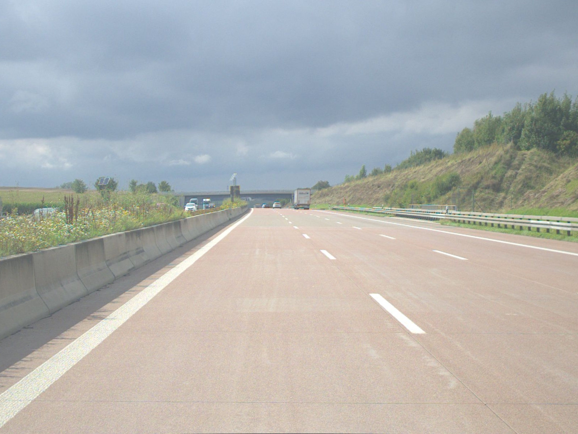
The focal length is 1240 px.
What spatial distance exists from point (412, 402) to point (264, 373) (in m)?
1.83

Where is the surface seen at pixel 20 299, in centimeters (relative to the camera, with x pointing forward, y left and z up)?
(1468, 319, -97)

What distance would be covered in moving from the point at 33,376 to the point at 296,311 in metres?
6.83

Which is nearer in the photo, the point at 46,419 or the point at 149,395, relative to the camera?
the point at 46,419

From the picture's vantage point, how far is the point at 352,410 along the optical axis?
9.08 metres

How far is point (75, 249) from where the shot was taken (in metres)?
18.7

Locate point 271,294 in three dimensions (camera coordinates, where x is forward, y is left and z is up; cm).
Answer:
(2003, 28, -125)

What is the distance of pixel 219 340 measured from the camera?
13.5 metres

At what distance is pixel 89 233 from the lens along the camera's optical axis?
20.8 meters

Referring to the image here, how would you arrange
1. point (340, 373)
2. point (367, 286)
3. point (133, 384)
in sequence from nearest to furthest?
point (133, 384)
point (340, 373)
point (367, 286)

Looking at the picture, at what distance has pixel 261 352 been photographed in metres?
12.5

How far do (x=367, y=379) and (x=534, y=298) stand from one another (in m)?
9.55

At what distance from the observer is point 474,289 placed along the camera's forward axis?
21.7 m

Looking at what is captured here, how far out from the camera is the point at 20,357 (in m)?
11.9

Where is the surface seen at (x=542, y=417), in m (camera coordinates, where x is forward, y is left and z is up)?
(8.92, -1.82, -1.43)

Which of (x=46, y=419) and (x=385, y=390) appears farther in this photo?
(x=385, y=390)

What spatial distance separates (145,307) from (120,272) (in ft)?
19.0

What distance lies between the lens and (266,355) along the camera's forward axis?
39.9 ft

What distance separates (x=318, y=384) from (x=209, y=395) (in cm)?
105

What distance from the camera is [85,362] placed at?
11.6 metres

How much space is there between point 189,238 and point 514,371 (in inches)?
1162

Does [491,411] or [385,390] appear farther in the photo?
[385,390]

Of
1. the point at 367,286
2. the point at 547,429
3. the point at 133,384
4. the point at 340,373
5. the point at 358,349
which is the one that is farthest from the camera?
the point at 367,286
